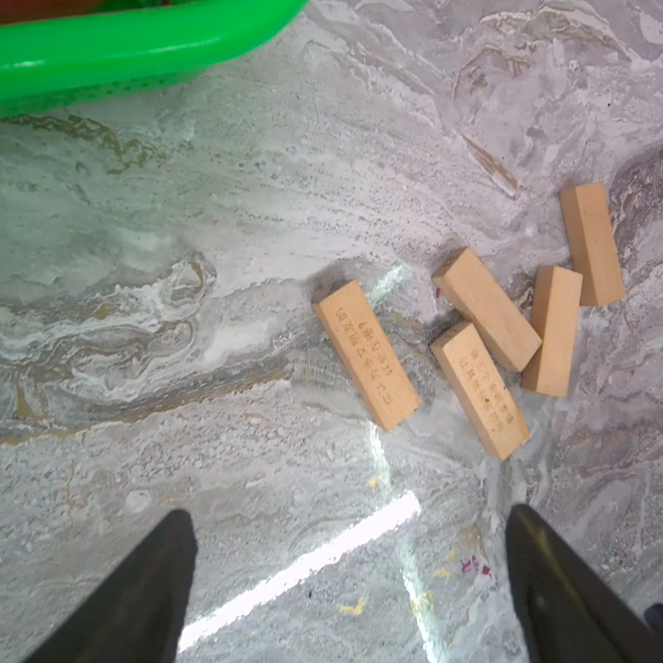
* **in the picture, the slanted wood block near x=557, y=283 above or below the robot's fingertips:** above
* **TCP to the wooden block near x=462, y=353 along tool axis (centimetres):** 14
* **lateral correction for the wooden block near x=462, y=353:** right
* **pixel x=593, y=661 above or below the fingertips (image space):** below
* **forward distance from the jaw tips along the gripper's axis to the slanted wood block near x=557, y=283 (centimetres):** 17
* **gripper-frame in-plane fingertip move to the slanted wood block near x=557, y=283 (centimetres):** 13 right, 3 down
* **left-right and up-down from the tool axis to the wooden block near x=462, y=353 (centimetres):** 6 right, 5 down
